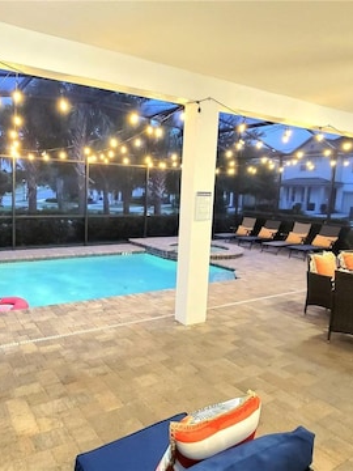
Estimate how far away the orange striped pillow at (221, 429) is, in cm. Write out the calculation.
Edge pixels: (173, 448), (261, 408)
Real size ≈ 33.1 cm
Size in pixels = √((261 − 173)² + (448 − 408)²) = 97 px
Focal length ≈ 350 px
Distance = focal length × real size / size in pixels = 350 × 33.1 / 97 = 119.4 cm
